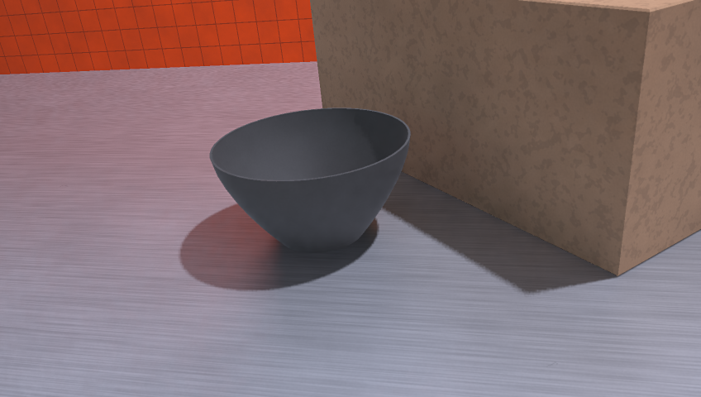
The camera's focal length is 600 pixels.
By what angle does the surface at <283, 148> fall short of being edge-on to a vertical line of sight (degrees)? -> 24 degrees
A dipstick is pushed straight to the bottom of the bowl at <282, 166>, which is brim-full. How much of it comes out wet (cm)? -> 4.7 cm
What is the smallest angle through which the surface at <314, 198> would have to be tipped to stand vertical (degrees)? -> 19 degrees
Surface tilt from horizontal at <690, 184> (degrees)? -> 90 degrees
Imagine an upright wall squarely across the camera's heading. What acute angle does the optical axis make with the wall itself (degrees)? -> 64 degrees
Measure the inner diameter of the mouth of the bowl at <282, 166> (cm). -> 9.3 cm
